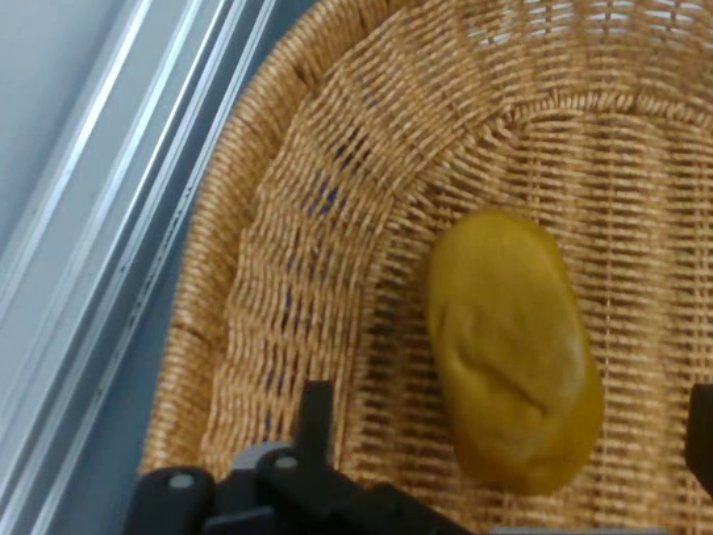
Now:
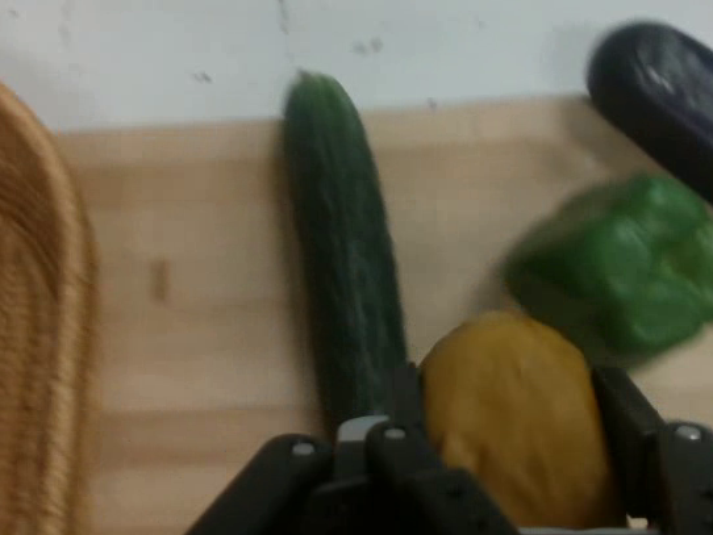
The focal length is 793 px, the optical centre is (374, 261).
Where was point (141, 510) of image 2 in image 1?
out of view
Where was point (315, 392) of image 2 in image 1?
out of view
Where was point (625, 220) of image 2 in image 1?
out of view
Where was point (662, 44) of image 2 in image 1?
out of view
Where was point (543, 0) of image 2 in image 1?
out of view
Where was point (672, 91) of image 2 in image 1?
out of view
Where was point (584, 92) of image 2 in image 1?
out of view
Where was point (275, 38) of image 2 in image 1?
out of view
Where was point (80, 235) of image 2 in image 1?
out of view
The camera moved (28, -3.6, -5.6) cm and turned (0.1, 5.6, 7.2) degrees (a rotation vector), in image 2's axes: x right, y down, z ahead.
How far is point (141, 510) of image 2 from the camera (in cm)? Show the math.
Same point in image 1: out of view, so can't triangulate
Depth ≈ 32.6 cm
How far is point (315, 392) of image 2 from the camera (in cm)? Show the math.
Same point in image 1: out of view, so can't triangulate
Depth ≈ 33.3 cm
